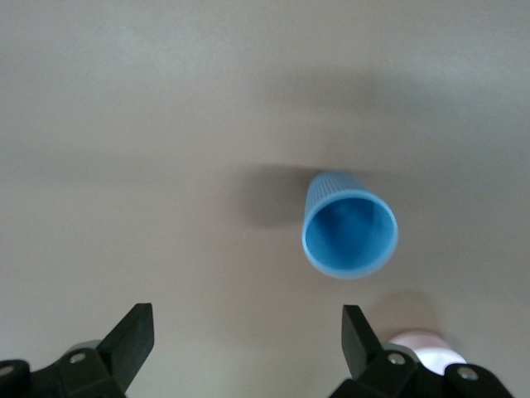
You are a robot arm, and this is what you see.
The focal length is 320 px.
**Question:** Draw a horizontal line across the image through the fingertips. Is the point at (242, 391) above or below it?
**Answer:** below

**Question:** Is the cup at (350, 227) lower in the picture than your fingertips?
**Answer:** nope

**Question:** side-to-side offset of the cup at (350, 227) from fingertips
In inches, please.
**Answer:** right: 4.1

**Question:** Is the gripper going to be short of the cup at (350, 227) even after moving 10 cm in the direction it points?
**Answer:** yep

